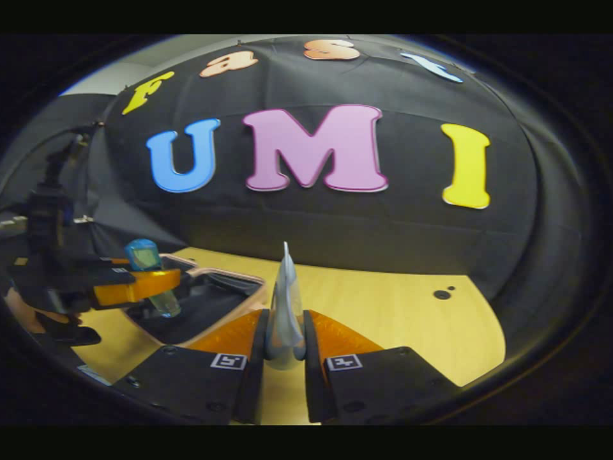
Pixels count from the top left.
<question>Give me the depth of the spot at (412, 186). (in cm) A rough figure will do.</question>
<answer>43</answer>
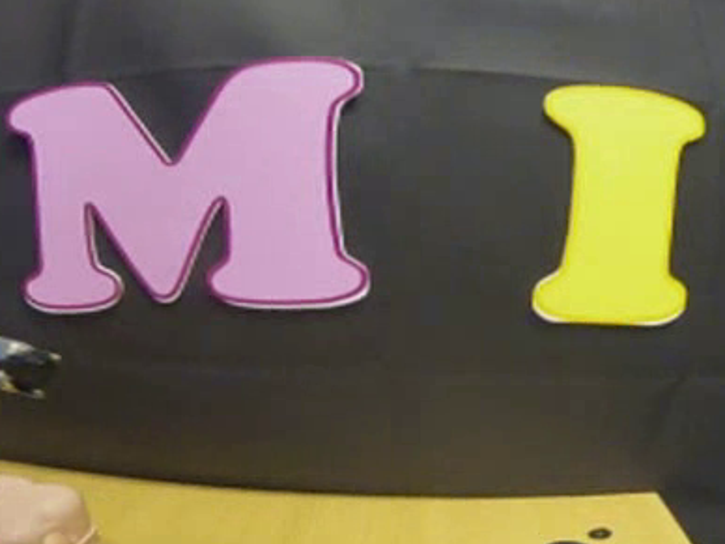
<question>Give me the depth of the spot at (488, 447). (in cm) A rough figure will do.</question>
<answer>59</answer>
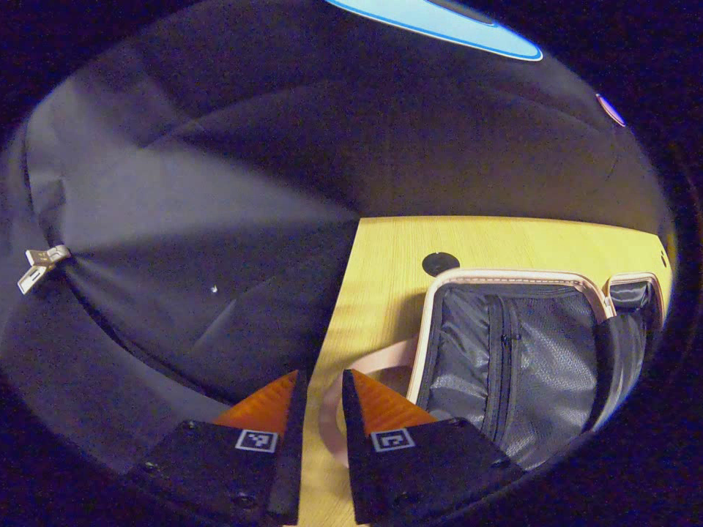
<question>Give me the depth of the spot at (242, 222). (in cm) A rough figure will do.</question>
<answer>34</answer>
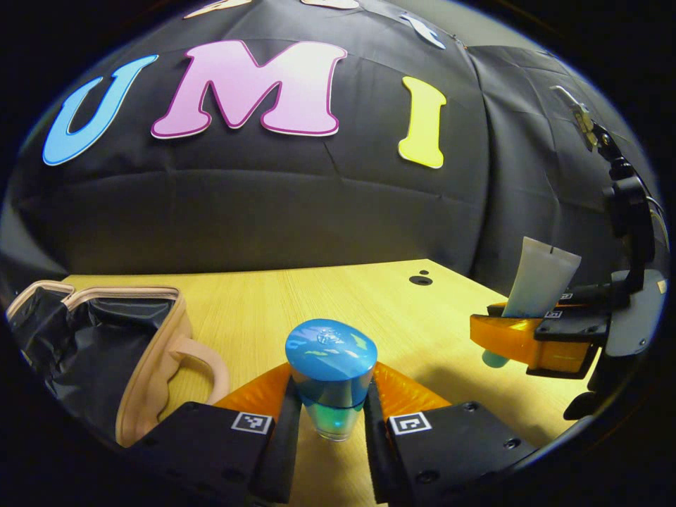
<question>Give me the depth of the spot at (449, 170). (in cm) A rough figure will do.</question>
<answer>54</answer>
